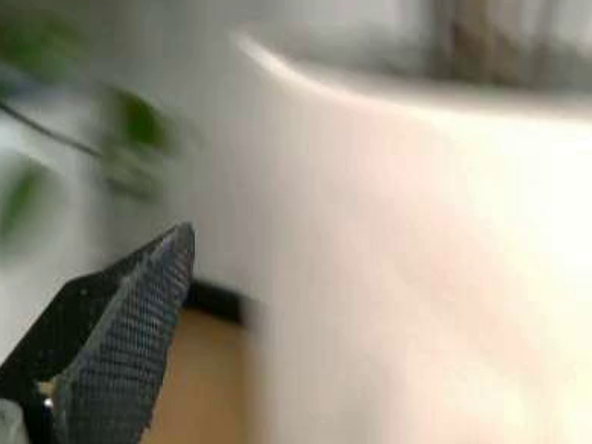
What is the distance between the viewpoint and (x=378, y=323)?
290 mm

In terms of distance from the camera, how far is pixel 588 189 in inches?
10.01

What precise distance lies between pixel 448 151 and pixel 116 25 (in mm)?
943

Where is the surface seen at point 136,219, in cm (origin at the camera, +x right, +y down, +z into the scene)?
(-35.0, -0.3, 114.4)

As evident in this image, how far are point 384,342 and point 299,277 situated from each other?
61mm

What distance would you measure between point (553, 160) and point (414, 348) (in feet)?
0.368

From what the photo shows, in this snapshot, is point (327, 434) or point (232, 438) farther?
point (232, 438)

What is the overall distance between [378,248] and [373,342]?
47 mm

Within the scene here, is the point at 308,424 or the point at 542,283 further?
the point at 308,424

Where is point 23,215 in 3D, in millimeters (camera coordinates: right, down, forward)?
(-302, -5, 587)

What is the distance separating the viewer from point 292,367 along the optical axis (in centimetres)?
33.4

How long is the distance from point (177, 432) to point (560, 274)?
0.683m

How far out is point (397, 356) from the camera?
0.959 feet

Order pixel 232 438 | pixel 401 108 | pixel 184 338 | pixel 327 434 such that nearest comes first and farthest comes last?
pixel 401 108 → pixel 327 434 → pixel 232 438 → pixel 184 338

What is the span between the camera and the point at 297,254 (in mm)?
308

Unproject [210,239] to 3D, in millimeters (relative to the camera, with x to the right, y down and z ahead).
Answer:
(-174, 28, 1061)

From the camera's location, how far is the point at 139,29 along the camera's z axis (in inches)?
40.40

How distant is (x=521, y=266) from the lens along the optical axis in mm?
264

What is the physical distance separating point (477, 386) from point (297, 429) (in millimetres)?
128

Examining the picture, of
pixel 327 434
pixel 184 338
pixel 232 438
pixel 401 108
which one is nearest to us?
pixel 401 108

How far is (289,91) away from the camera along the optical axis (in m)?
0.285

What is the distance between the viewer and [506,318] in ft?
0.897

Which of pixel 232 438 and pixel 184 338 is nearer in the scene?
pixel 232 438
